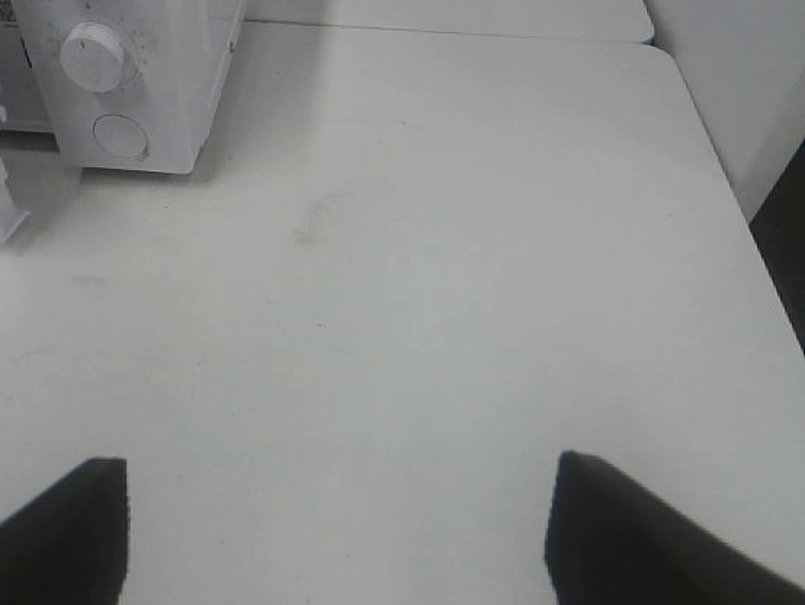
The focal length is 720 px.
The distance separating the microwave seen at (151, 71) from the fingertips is 0.402 meters.
